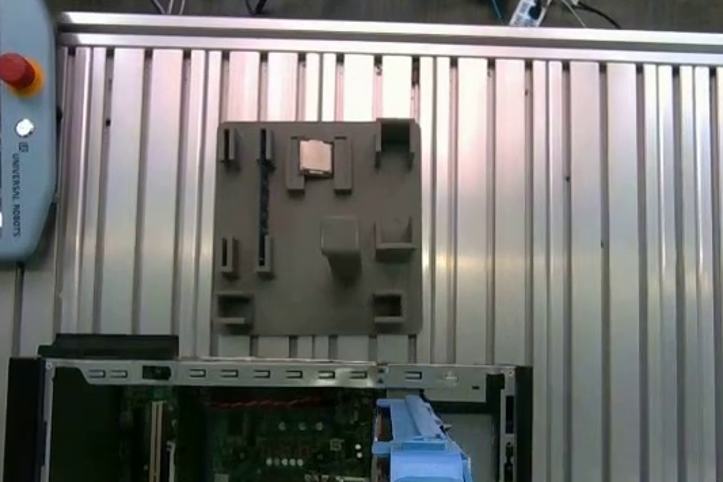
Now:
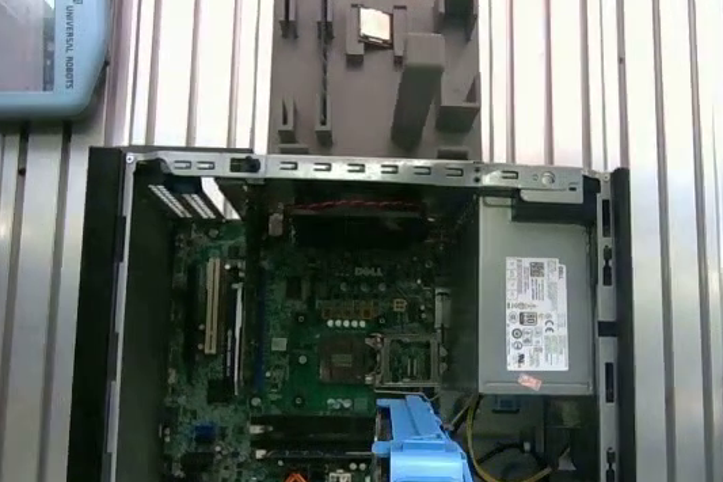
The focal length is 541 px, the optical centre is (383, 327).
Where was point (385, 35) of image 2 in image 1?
[326, 166]
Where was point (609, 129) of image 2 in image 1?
[553, 253]
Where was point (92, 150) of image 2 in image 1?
[12, 360]
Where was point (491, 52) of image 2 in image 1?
[435, 176]
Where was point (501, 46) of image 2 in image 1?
[444, 170]
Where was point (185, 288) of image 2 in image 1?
[131, 425]
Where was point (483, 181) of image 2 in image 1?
[387, 382]
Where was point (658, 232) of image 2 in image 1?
[600, 358]
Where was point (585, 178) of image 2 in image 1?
[488, 376]
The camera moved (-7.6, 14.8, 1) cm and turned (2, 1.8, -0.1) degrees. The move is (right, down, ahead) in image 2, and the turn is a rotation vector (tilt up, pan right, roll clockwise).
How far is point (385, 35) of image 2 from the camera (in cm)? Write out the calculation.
In image 1: (326, 166)
Lens distortion: small
With the camera's turn undone = (326, 166) rotated by (-2, -1.8, 0.1) degrees = (310, 186)
Parallax in y = 186 − 35 = 151 px
Pixels from centre = 186 − 327 = -141 px
Depth = (focal length × move down − pixels from centre × move ahead) ÷ parallax = (541 × 14.8 − (-141) × 1) ÷ 151 = (8006.8 − (-141)) ÷ 151 = 8147.8 ÷ 151 = 54.0 cm
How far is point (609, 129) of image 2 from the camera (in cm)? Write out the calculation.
In image 1: (553, 253)
Lens distortion: small
With the camera's turn undone = (553, 253) rotated by (-2, -1.8, 0.1) degrees = (534, 273)
Parallax in y = 273 − 129 = 144 px
Pixels from centre = 273 − 327 = -54 px
Depth = (focal length × move down − pixels from centre × move ahead) ÷ parallax = (541 × 14.8 − (-54) × 1) ÷ 144 = (8006.8 − (-54)) ÷ 144 = 8060.8 ÷ 144 = 56.0 cm
